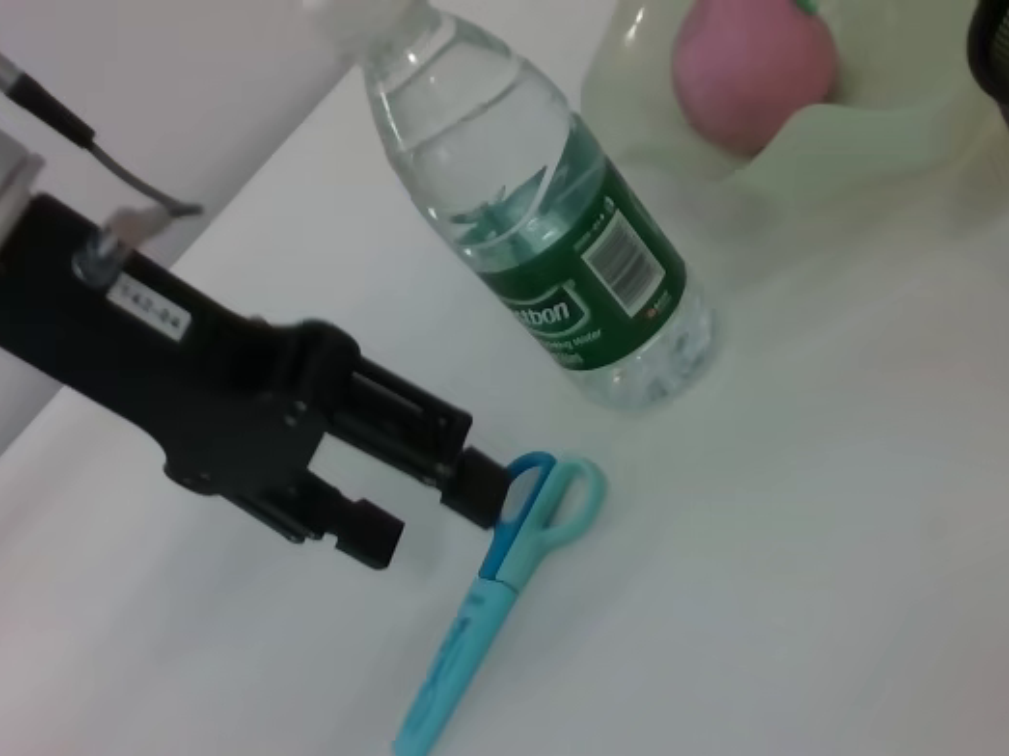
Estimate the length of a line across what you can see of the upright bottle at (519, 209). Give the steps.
Actual span ~ 5.6 cm
Edge pixels: (459, 255), (601, 149)
Apparent span = sqrt((601 - 459)**2 + (255 - 149)**2) = 177 px
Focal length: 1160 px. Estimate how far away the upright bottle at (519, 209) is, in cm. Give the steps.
Distance from the camera = focal length * actual span / apparent span = 1160 * 5.6 / 177 = 36.7 cm
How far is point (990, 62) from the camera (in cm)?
27.1
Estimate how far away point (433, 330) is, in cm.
55.2
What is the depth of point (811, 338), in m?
0.399
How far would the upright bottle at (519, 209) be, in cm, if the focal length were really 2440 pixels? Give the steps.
Distance from the camera = focal length * actual span / apparent span = 2440 * 5.6 / 177 = 77.2 cm
